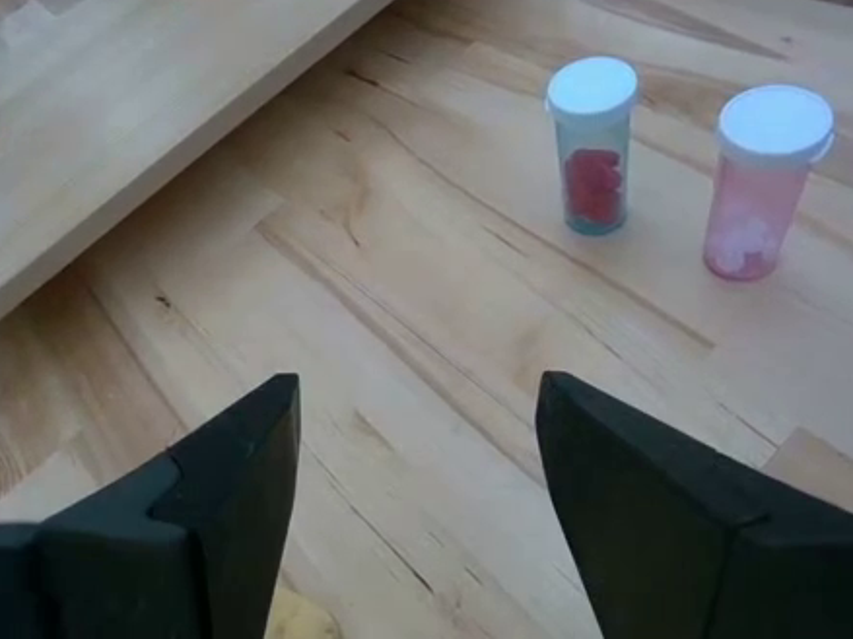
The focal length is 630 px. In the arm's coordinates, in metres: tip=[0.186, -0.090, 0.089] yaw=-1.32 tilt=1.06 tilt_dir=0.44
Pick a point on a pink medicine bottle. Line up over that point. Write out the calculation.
Pink medicine bottle: pixel (776, 121)
Where the gripper would land: (516, 560)
Error right in the picture ~ 0.093 m
Error up in the picture ~ 0.089 m
Picture right, in the arm's axes = (cos(yaw), sin(yaw)) = (cos(-1.32), sin(-1.32)) = (0.248, -0.969)
Picture up, in the arm's axes = (-sin(yaw), cos(yaw)) = (0.969, 0.248)
Move = error right * picture right + error up * picture up = 0.093 * (0.248, -0.969) + 0.089 * (0.969, 0.248) = (0.109, -0.068) m
Goal = tip + move = (0.186, -0.090) + (0.109, -0.068) = (0.295, -0.158) m
Distance to move = sqrt(0.109**2 + (-0.068)**2) = 0.128 m
Lined up before the move (within 0.02 m)? 0.128 >= 0.02, so no
